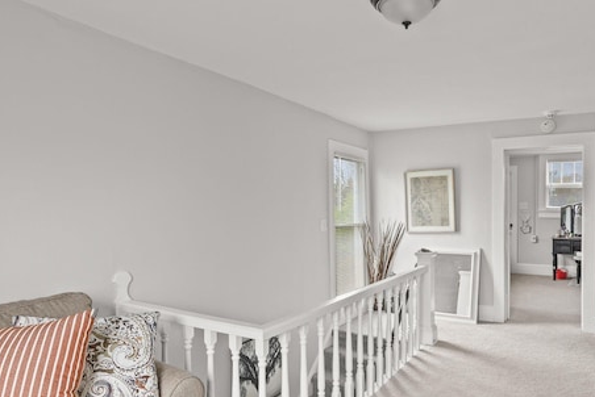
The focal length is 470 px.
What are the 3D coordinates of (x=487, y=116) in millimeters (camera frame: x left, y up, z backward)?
(-1992, 857, -4791)

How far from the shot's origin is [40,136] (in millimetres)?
2248

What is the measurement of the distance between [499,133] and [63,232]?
4.34 m

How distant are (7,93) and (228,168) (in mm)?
1468

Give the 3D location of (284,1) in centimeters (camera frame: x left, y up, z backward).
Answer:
(5, 88, -214)

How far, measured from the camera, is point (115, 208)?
256 cm

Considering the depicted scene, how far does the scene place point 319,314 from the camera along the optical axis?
243 centimetres

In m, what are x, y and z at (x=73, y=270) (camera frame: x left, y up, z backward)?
(1.10, -0.36, -2.35)

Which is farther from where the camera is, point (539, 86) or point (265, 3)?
point (539, 86)

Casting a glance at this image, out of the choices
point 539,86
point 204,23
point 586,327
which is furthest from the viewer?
point 586,327

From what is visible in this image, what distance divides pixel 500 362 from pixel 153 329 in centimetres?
290

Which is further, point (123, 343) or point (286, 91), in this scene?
point (286, 91)

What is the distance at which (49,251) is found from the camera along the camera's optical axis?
7.39 feet

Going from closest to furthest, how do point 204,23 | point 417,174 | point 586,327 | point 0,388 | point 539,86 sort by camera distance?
point 0,388 → point 204,23 → point 539,86 → point 586,327 → point 417,174

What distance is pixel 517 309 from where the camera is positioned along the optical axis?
17.8 feet

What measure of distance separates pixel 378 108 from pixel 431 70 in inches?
48.2

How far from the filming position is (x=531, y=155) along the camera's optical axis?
7.84 m

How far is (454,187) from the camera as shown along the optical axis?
5.20m

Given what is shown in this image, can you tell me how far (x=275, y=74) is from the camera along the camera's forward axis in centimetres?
327

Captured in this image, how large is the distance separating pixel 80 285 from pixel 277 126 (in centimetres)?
206

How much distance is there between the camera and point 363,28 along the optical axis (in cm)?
241

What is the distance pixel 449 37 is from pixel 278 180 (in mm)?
1851
